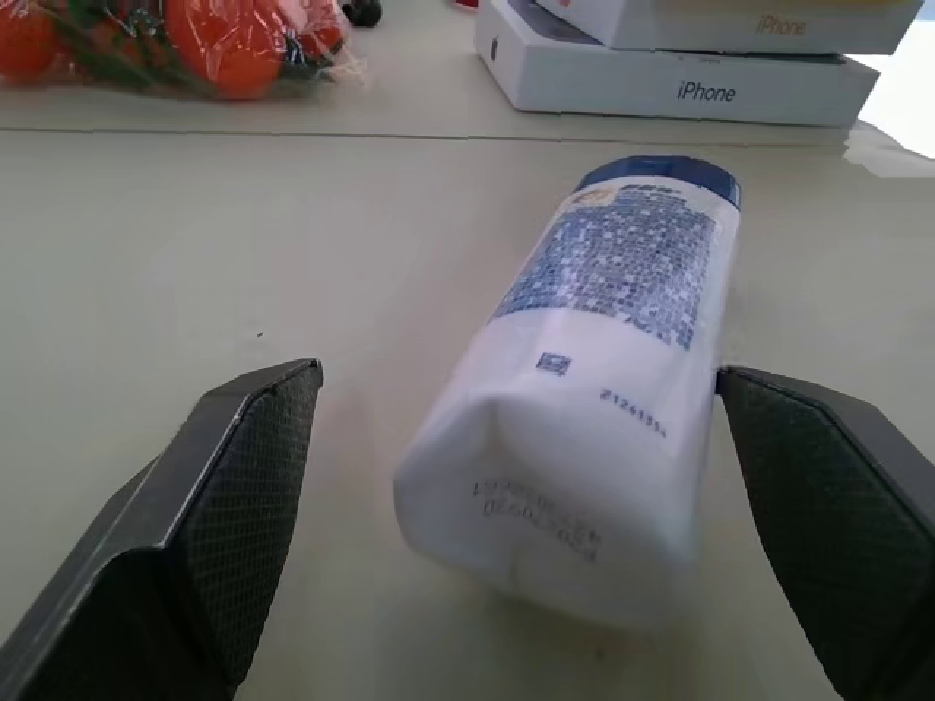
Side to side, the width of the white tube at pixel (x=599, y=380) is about 4 centimeters.
